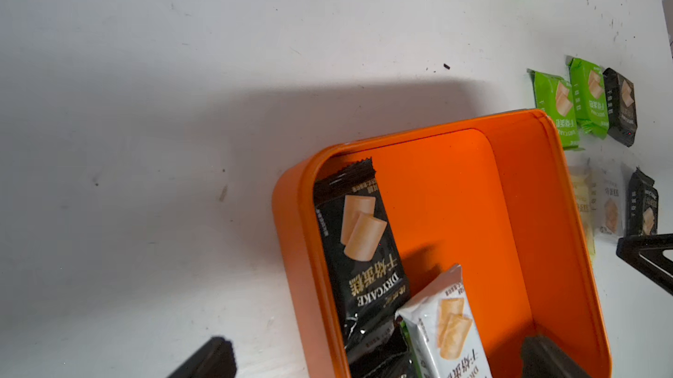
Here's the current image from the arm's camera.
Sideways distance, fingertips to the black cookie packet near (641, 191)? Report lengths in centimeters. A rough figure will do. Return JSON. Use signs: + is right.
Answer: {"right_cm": 30}
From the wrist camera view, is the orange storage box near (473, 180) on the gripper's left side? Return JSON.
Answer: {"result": false}
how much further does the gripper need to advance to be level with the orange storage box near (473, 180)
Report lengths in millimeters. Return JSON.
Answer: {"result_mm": 156}
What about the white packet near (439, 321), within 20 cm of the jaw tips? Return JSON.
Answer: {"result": true}
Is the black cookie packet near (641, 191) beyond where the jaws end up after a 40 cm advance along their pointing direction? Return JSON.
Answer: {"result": false}
